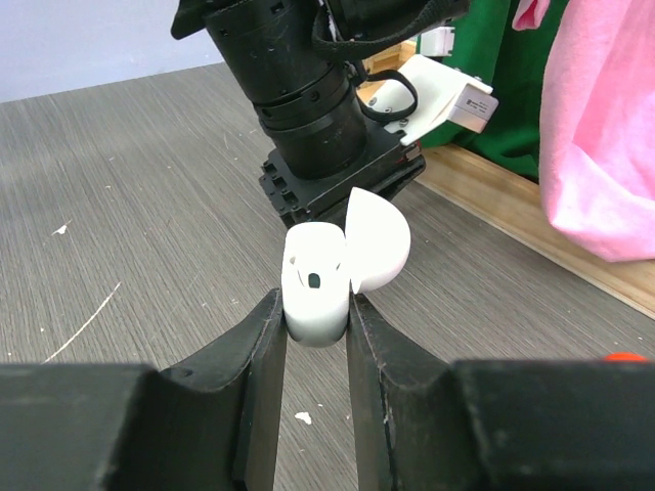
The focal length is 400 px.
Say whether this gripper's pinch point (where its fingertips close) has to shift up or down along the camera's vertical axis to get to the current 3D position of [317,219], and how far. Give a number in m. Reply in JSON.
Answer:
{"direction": "up", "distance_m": 0.036}

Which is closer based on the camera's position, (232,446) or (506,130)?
(232,446)

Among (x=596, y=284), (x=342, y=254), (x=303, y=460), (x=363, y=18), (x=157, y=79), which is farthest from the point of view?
(x=157, y=79)

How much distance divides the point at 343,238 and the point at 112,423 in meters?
0.099

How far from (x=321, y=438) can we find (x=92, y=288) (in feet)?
0.691

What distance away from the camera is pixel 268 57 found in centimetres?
18.6

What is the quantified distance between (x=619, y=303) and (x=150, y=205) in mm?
423

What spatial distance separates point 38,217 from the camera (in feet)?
1.217

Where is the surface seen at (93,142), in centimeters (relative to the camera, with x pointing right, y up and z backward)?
(-27.0, 12.7, -47.1)

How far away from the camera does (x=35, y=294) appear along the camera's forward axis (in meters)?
0.306

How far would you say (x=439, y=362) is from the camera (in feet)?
0.266

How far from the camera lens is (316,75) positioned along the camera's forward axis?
0.646ft

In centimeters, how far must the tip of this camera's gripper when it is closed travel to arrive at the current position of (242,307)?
16.9

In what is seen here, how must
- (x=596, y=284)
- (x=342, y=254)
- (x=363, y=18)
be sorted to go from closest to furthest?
1. (x=342, y=254)
2. (x=363, y=18)
3. (x=596, y=284)

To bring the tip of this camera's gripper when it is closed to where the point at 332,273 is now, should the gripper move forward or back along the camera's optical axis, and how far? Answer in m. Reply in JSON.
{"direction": "back", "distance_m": 0.032}

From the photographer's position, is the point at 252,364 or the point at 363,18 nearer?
the point at 252,364

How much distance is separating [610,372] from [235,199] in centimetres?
38.9

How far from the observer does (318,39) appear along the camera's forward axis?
0.184 meters

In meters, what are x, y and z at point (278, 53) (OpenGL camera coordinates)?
(-0.020, 0.091, -0.185)

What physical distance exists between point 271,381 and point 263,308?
25 mm

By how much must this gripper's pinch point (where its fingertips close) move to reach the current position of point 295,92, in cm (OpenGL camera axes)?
(-1.1, 9.6, -5.0)

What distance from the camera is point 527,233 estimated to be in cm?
36.2

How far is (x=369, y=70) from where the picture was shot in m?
0.595

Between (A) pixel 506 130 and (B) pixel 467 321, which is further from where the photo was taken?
(A) pixel 506 130

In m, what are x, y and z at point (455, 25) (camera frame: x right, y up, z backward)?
(0.106, 0.179, -0.316)

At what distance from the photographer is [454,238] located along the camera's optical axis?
14.65 inches

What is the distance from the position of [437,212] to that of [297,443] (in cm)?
25.8
